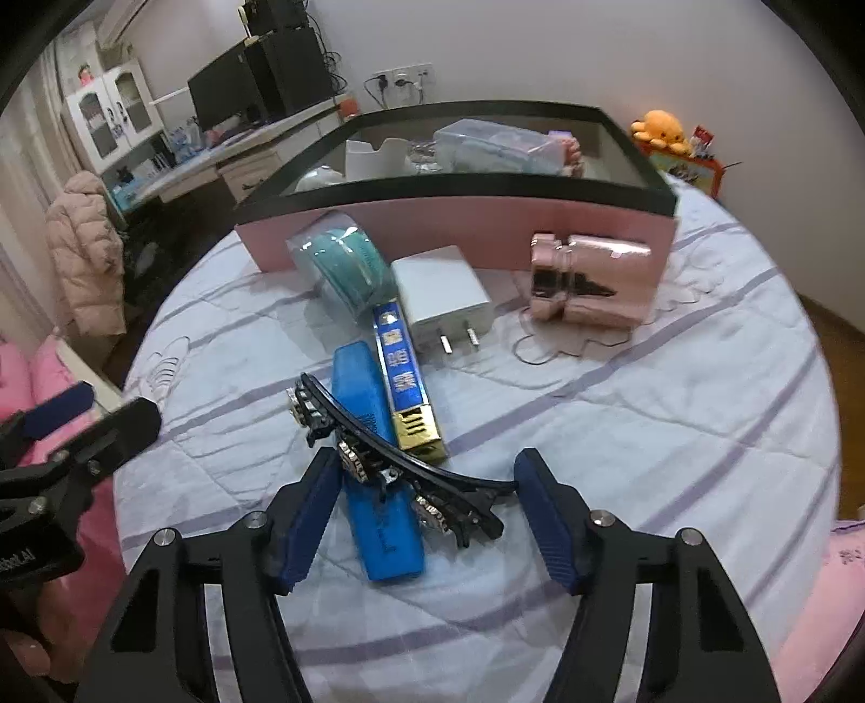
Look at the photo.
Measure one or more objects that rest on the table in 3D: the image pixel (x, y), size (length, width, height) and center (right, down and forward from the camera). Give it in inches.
white power adapter: [443, 298], [2.1, 1.5, 0.7], [0.2, -1.0, 6.3] in

